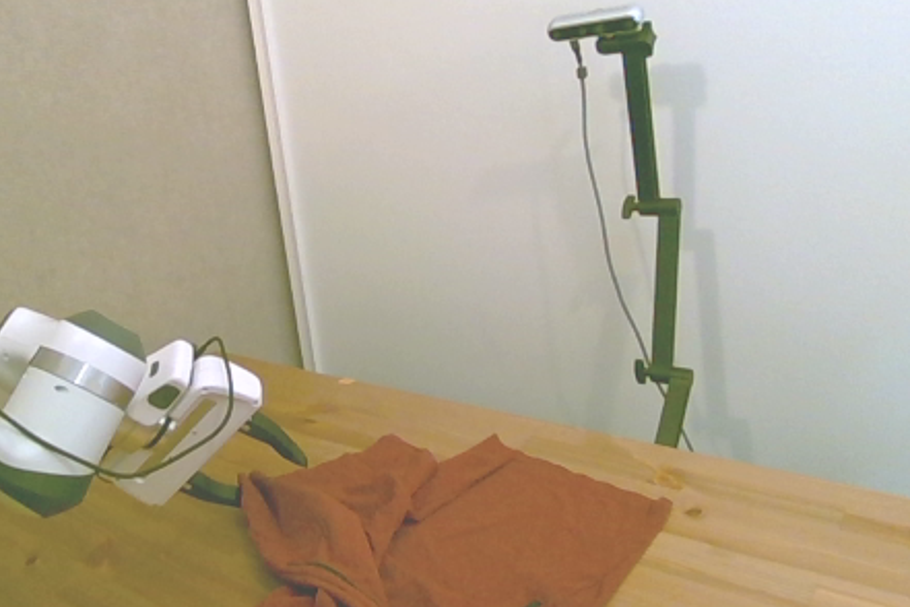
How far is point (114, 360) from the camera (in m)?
0.710
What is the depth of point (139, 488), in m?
0.888
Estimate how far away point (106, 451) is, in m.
0.718
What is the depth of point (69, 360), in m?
0.701
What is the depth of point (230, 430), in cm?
85.4
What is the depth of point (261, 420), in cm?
87.7
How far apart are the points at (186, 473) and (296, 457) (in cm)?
11.9
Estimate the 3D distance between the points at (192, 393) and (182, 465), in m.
0.110
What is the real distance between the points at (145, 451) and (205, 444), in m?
0.063
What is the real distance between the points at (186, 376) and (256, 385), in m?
0.079
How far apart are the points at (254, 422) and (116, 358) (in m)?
0.201
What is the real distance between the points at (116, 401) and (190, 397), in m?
0.112
